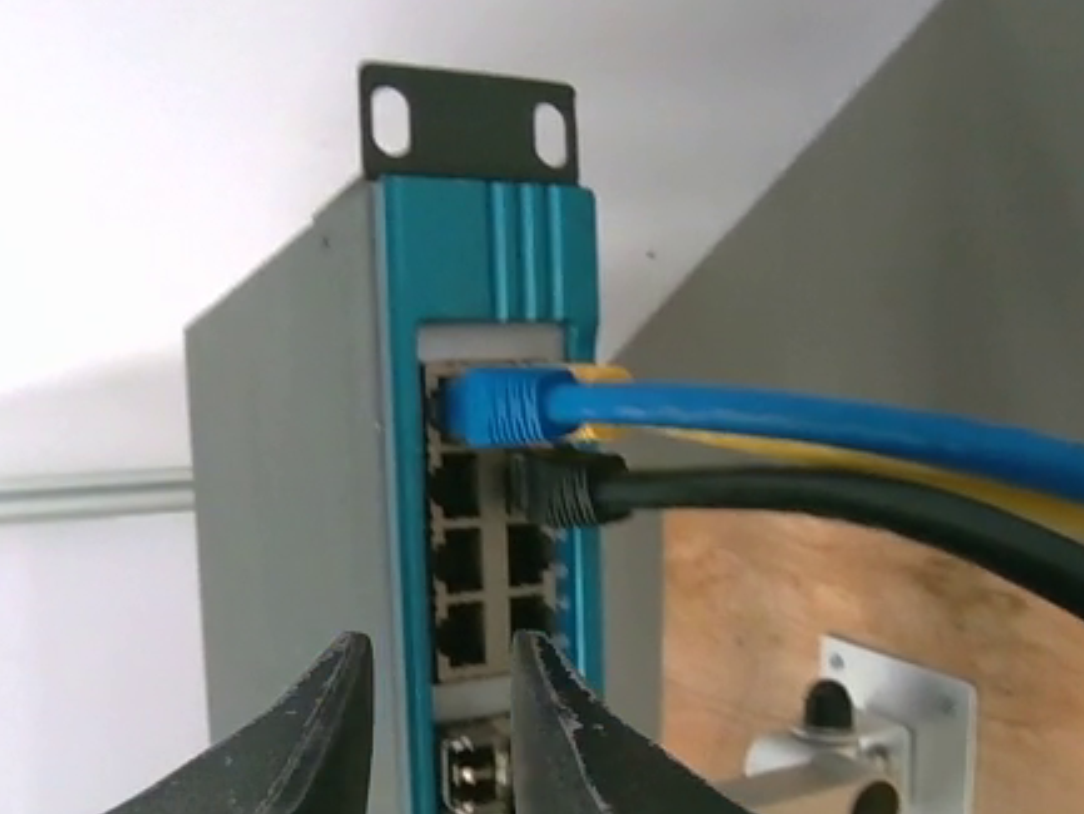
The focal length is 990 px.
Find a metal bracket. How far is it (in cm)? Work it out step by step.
Location: (461, 126)
Edge pixels: (466, 177), (469, 74)
Apparent span = √((469 − 466)² + (177 − 74)²) = 103 px
Real span ≈ 1.9 cm
Depth = focal length × real span / apparent span = 990 × 1.9 / 103 = 18.3 cm
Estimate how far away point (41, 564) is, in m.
0.779
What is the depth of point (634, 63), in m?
0.438
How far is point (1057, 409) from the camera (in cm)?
38.5
